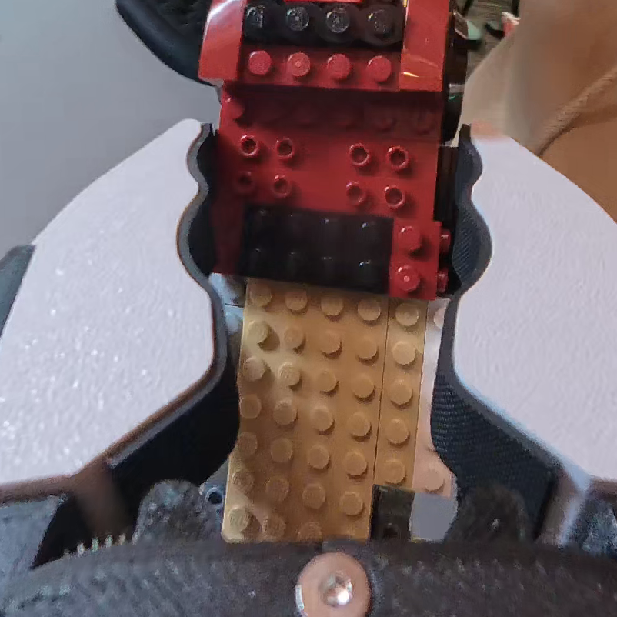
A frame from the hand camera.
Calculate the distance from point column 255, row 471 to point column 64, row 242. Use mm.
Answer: 67 millimetres
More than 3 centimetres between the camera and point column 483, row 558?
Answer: yes
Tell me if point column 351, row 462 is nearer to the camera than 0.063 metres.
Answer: no
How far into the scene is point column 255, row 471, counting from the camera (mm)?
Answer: 140 millimetres
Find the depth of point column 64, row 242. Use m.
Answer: 0.094 metres
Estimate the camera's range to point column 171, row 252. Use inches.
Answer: 3.6 inches
